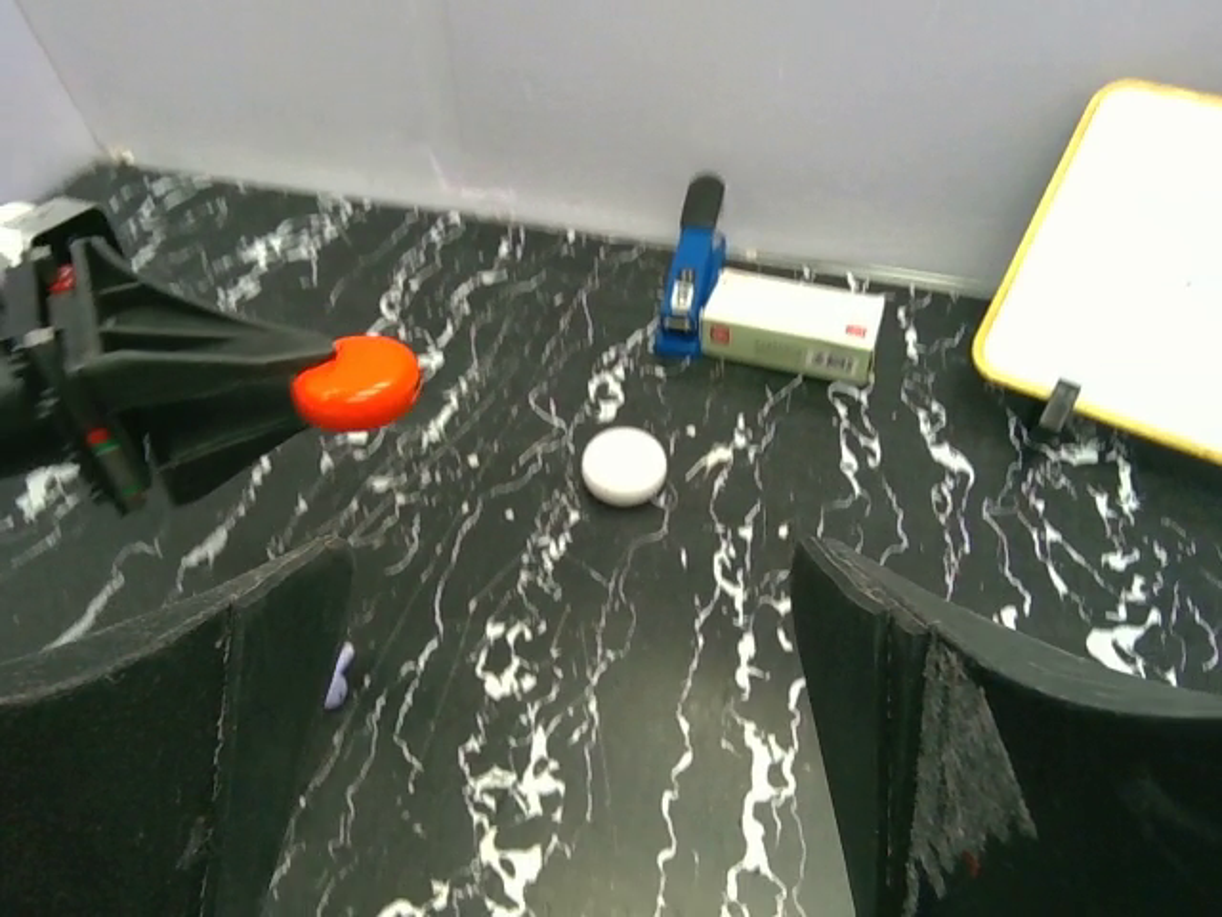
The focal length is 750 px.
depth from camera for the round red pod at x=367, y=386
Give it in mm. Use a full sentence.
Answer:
The depth of the round red pod at x=367, y=386 is 281 millimetres.
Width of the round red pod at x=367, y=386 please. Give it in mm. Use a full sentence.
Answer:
To fit around the round red pod at x=367, y=386, the fingers should spread 48 millimetres.
